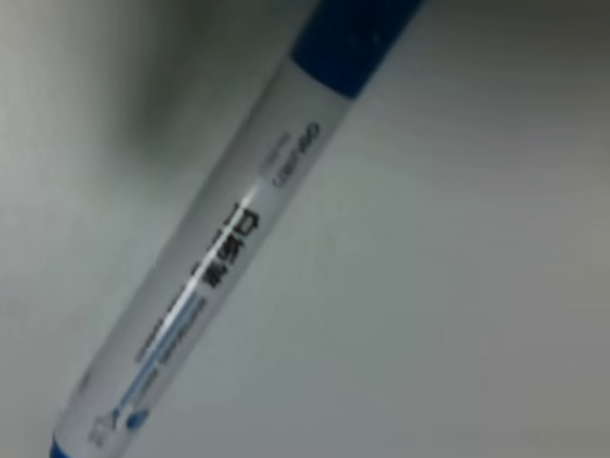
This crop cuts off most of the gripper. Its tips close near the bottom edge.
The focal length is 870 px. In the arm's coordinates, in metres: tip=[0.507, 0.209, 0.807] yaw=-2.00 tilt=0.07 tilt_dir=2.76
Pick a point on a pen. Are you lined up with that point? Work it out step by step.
Pen: pixel (231, 217)
Where the gripper would land: (266, 256)
Gap right in the image: about -0.007 m
Gap up in the image: about 0.010 m
Image right, in the arm's axes = (cos(yaw), sin(yaw)) = (cos(-2.00), sin(-2.00)) = (-0.416, -0.909)
Image up, in the arm's axes = (-sin(yaw), cos(yaw)) = (0.909, -0.416)
Move = gap right * image right + gap up * image up = -0.007 * (-0.416, -0.909) + 0.010 * (0.909, -0.416) = (0.012, 0.002) m
Goal = tip + move = (0.507, 0.209) + (0.012, 0.002) = (0.519, 0.211) m
Length of the move = sqrt(0.012^2 + 0.002^2) = 0.012 m
Lined up (within 0.02 m)? 0.012 < 0.02, so yes
